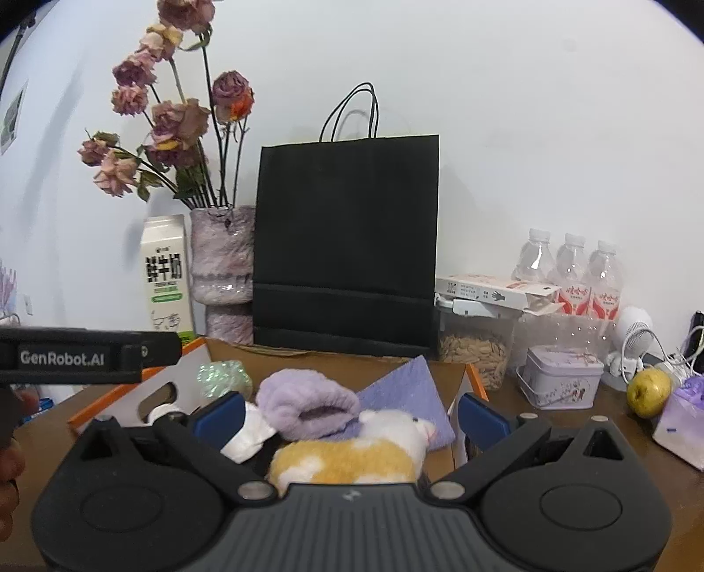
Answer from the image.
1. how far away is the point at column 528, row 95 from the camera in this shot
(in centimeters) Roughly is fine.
Looks like 37cm.
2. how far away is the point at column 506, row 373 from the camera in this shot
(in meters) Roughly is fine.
That's 0.45m.
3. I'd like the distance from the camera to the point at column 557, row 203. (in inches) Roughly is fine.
I'd say 16in.
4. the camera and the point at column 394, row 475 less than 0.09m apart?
No
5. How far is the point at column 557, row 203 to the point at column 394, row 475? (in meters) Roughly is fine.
About 0.46m, straight-line.
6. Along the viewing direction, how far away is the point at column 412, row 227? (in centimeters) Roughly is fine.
37cm, roughly.
